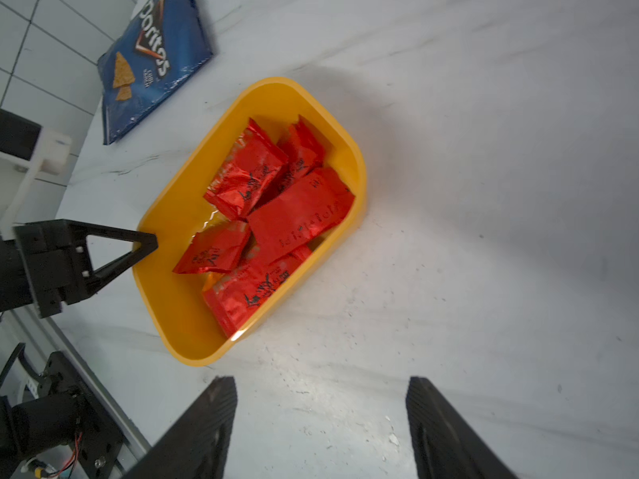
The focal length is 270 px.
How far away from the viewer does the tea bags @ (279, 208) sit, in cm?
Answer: Approximately 25.4 centimeters.
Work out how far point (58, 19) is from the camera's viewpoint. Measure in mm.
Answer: That's 438 millimeters.
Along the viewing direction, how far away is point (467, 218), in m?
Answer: 0.225 meters.
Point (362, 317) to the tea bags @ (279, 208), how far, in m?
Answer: Close to 0.123 meters.
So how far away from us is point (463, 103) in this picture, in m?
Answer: 0.240 meters or so.
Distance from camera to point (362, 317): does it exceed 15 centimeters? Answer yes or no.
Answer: Yes.
